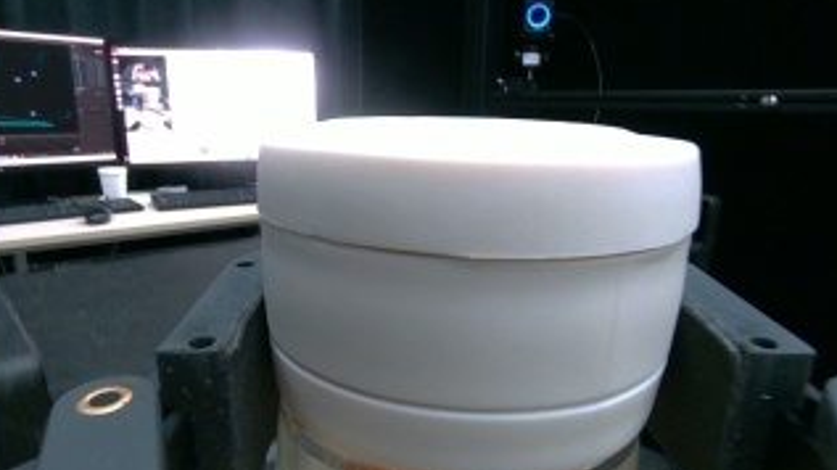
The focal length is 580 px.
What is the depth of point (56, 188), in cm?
180.3
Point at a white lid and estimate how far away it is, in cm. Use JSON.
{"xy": [455, 186], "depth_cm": 5.8}
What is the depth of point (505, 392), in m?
0.065
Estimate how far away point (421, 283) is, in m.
0.062
